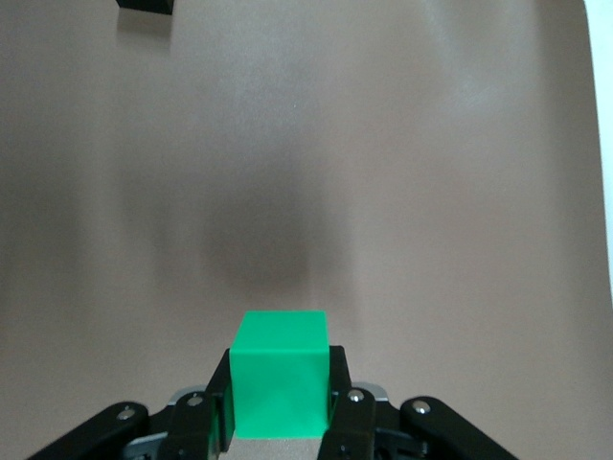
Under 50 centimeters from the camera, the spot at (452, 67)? yes
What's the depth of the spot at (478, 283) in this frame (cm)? 25.2
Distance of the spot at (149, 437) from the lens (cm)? 10.5
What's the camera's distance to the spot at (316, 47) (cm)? 25.9
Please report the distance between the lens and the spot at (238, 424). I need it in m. 0.127
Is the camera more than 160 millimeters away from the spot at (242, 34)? yes
